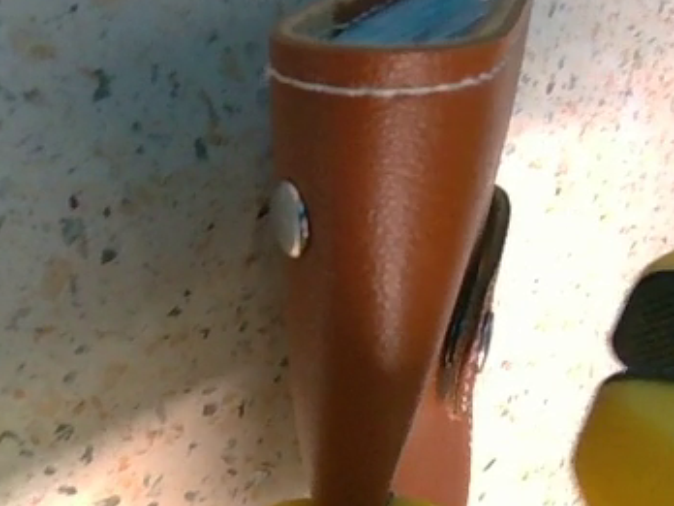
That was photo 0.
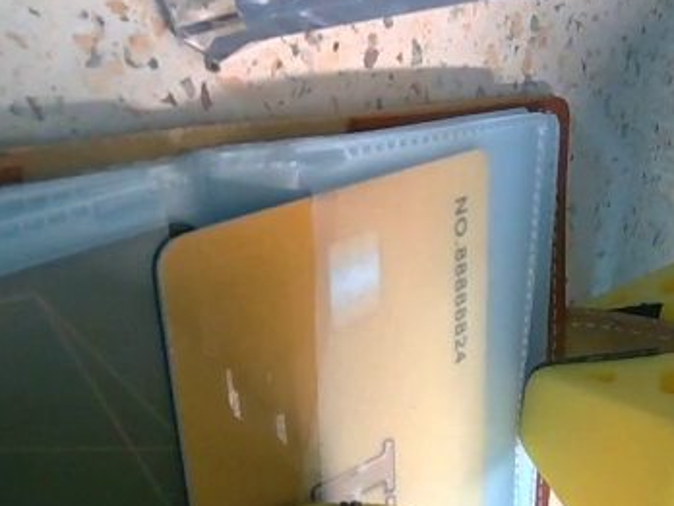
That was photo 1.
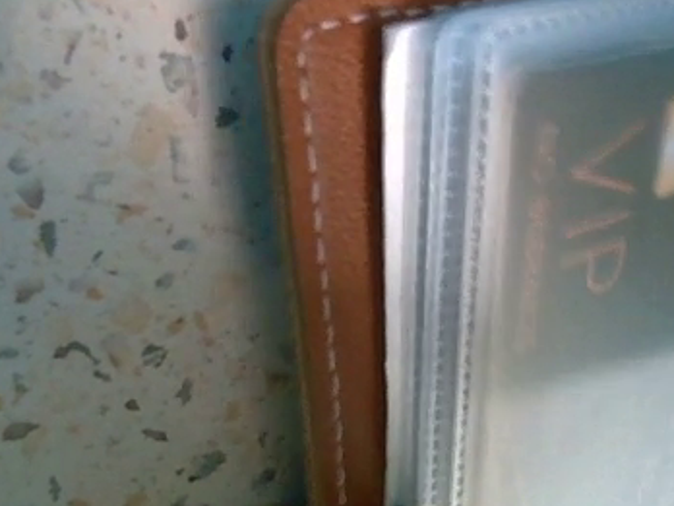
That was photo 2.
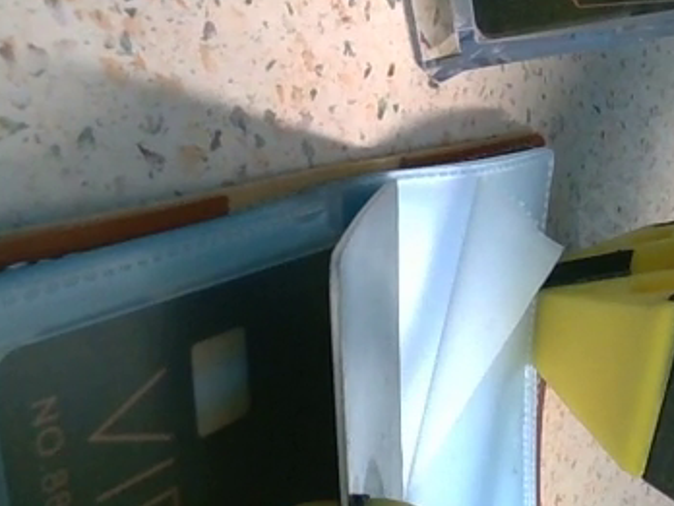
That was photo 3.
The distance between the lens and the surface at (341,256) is 9.2 cm.
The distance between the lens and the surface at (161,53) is 9.1 cm.
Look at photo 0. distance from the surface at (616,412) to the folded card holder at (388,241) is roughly 3.6 cm
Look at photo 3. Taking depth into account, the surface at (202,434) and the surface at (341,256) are 2.8 cm apart.
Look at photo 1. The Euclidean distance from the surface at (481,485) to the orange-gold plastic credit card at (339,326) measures 5.2 cm.
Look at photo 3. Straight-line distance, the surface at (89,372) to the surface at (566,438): 16.9 cm.
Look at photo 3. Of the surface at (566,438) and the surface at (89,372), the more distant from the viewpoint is the surface at (566,438).
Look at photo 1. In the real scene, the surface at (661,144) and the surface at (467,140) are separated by 9.7 cm, point to point.
